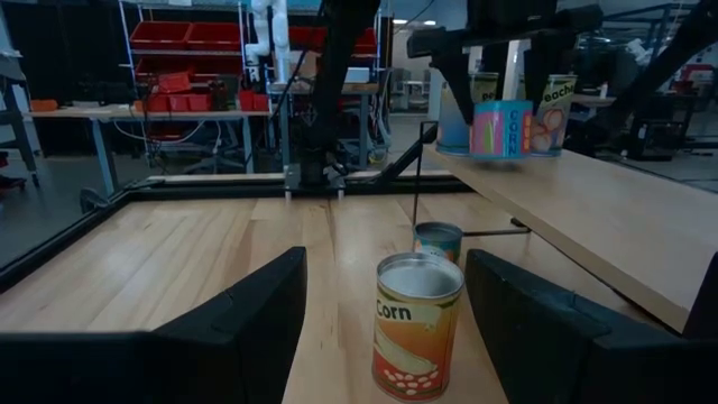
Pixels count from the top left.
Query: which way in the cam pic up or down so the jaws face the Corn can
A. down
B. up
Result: A
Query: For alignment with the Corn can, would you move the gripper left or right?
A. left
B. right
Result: B
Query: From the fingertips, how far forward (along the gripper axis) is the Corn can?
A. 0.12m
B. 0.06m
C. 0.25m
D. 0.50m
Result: A
